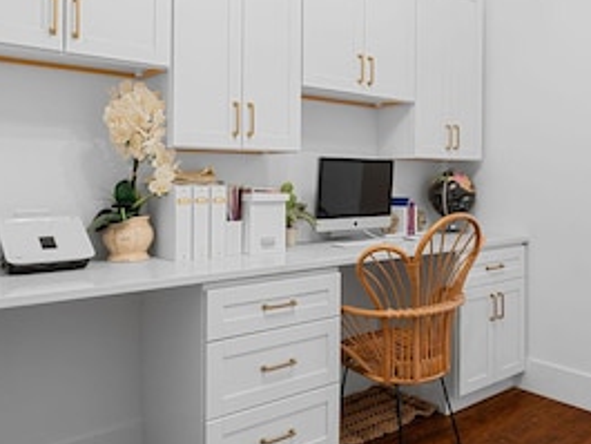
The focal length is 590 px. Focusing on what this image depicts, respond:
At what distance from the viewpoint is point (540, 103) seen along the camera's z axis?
323 centimetres

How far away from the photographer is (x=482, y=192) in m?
3.59

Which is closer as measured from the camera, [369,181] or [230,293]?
[230,293]

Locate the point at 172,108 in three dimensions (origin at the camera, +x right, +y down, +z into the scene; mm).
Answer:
(-472, -467, 2453)

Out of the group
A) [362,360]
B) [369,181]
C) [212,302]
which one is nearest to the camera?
[212,302]

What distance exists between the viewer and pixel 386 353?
2601mm

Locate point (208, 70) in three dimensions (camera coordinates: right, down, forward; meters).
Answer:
(-0.34, -0.64, 2.51)

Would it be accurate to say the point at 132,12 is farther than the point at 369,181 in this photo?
No

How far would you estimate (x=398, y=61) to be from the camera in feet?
10.3

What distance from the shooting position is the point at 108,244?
2498 mm

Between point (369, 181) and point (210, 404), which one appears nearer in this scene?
point (210, 404)

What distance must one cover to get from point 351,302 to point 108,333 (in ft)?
4.25

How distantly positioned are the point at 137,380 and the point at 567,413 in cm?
216

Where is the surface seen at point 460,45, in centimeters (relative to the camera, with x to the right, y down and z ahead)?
(101, -106, 339)

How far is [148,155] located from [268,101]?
593mm

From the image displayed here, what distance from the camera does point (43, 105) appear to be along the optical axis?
2460 mm

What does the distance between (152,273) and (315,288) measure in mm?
652

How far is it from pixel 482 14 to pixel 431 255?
1.78m

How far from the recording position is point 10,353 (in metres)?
2.48

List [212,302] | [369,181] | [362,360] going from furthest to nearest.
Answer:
[369,181] > [362,360] > [212,302]

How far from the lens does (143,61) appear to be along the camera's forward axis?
236 centimetres

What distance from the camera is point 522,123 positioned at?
3.33 meters

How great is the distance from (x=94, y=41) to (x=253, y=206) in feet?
2.88
